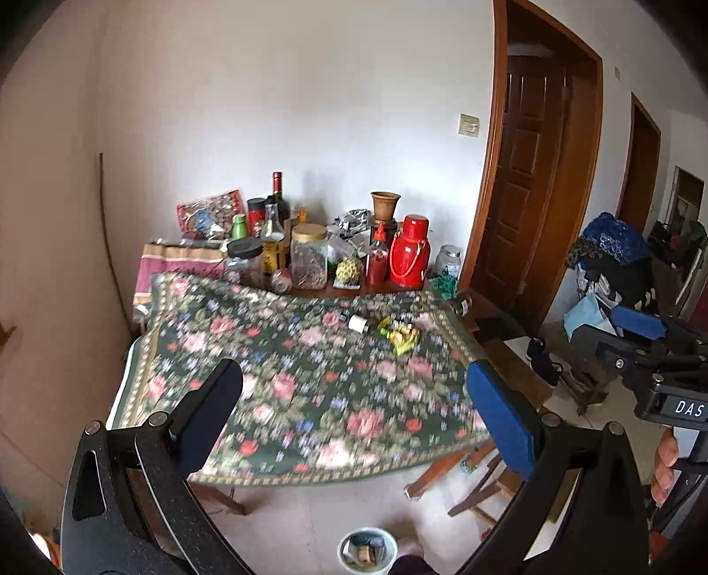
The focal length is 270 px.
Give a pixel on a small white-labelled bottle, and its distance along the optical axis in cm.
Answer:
[358,323], 57.8 cm

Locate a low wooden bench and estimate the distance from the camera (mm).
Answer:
(518, 376), 810 mm

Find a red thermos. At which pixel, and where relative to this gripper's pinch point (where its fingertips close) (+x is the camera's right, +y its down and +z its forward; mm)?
(409,251), offset (140, -120, 551)

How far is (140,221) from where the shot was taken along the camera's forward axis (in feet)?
2.549

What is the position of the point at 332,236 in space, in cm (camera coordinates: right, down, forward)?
(-6.6, -15.0, 83.4)

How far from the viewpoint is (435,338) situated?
0.580 metres

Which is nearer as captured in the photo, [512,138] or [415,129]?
[415,129]

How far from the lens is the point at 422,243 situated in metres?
0.667

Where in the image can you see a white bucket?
(342, 550)

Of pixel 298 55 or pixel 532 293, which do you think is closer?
pixel 298 55

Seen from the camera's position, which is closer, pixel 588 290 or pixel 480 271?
pixel 588 290

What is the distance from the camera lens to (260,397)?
16.60 inches

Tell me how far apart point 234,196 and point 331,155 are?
0.358 metres

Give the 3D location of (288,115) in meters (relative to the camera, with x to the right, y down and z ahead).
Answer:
(-0.212, -0.549, 0.739)

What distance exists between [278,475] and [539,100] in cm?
215.9

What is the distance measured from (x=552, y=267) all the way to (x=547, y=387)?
103.8 centimetres

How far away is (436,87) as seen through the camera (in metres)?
0.750

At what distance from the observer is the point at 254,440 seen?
35.0 cm

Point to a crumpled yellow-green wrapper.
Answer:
[402,337]

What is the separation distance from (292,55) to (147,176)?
653 mm

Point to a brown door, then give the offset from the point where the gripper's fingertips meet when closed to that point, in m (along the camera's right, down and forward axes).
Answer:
(526,177), offset (1.168, -0.765, 1.341)

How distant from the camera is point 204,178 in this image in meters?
0.780

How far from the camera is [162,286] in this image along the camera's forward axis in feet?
1.784
